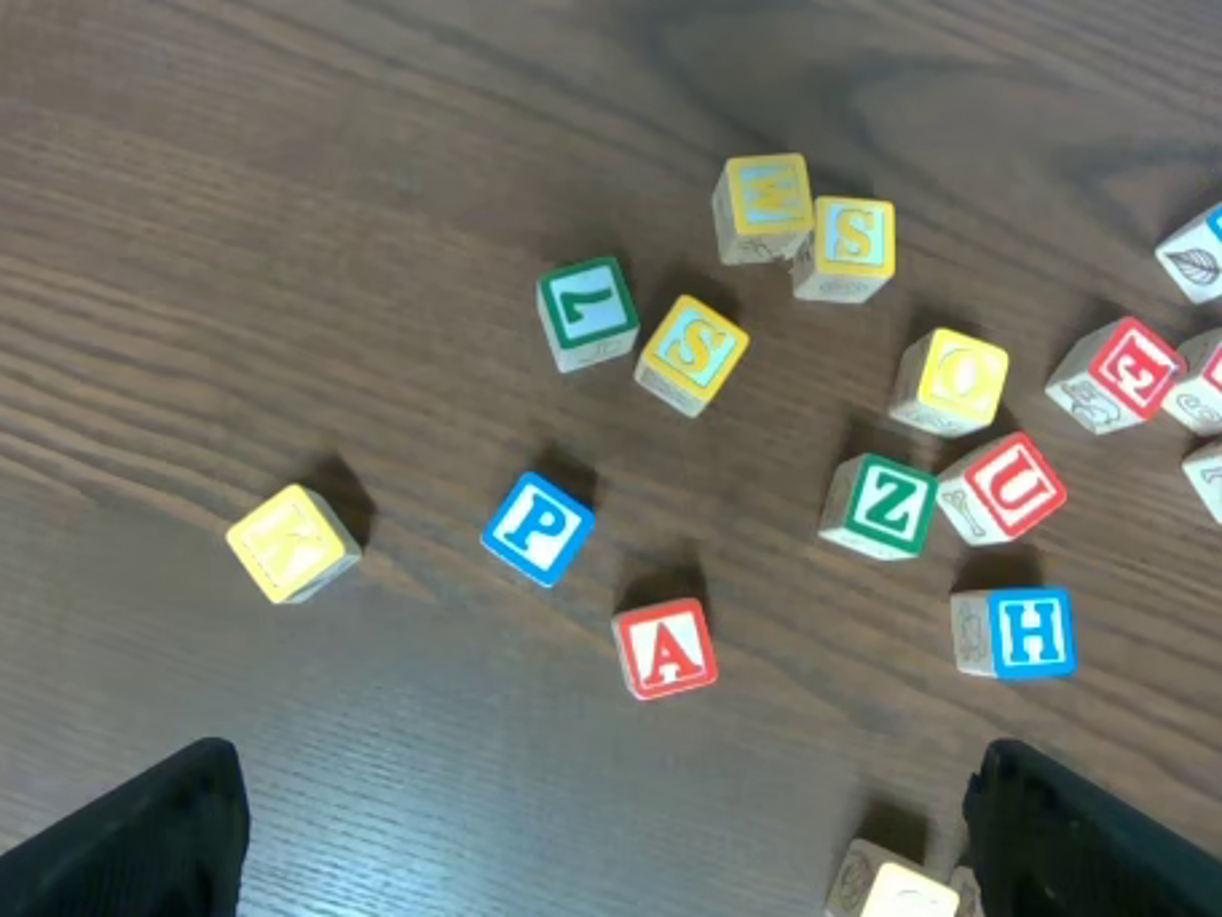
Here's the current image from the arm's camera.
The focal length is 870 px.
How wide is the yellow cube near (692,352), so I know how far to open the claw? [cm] 3.0
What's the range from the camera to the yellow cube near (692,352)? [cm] 31.4
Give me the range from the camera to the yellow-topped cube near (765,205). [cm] 32.3
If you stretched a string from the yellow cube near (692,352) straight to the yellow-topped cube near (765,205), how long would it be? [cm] 6.4
